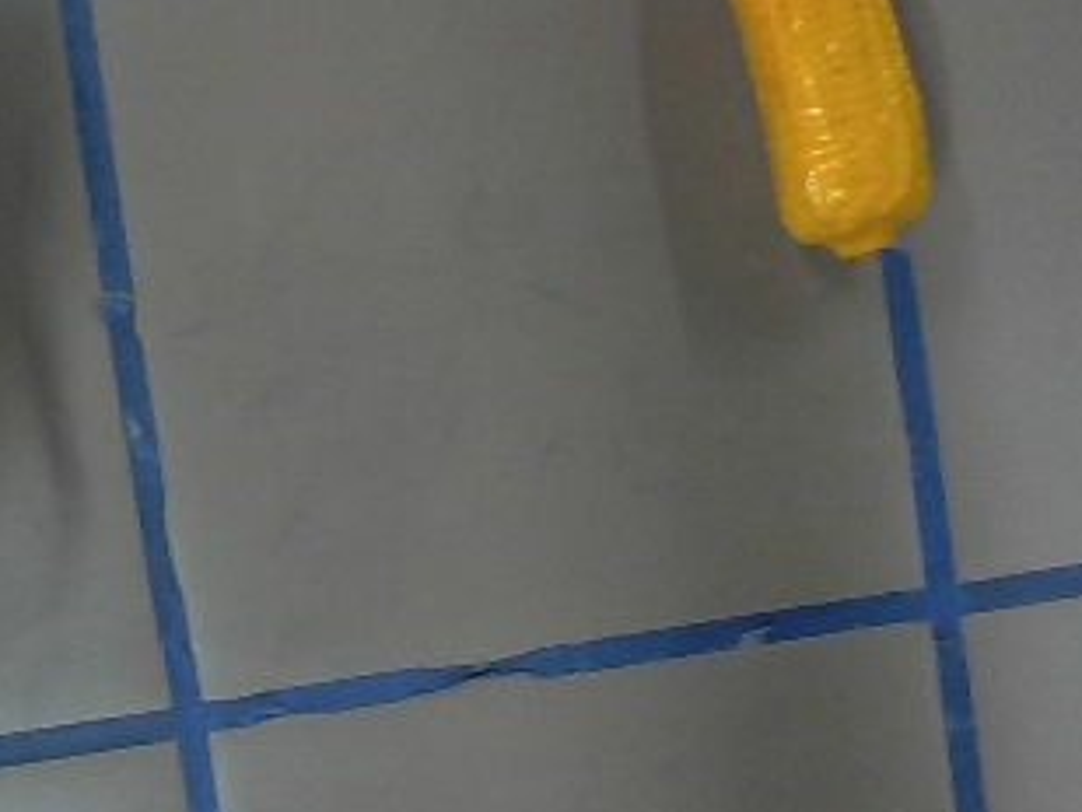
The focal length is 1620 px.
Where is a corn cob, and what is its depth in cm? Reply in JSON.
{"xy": [838, 103], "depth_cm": 45.1}
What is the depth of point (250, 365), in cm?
49.4
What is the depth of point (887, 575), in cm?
49.7
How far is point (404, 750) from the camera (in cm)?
50.0
